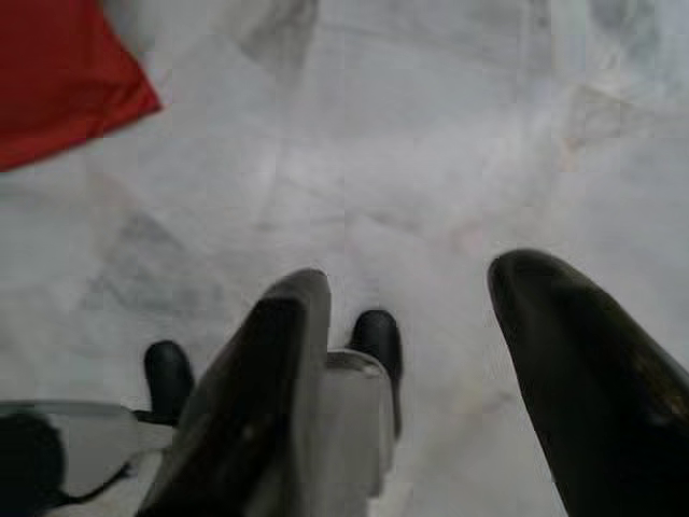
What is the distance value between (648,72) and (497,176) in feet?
0.86

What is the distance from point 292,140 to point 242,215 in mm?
138

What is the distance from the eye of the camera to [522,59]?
0.64 m

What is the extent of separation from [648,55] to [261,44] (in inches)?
22.59

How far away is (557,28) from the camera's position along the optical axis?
638 mm

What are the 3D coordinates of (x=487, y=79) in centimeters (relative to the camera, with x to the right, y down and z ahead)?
(21.5, -26.0, 64.2)

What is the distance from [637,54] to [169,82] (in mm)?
705

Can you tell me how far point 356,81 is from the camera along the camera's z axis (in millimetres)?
657

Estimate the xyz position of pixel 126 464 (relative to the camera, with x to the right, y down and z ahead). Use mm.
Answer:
(-199, 194, 401)

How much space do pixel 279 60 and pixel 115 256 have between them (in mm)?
398

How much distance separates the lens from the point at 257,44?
672mm

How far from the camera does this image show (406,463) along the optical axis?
2.090 feet

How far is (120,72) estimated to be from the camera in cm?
63.0

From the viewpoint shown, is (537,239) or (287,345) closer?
(287,345)

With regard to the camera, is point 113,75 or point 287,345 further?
point 113,75

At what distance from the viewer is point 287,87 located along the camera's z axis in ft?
2.18

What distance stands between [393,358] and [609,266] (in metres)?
0.34

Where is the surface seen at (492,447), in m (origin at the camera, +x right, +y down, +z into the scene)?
(0.217, 0.279, 0.626)

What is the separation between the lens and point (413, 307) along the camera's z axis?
641mm

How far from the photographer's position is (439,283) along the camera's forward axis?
63.8cm

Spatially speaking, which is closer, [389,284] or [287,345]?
[287,345]
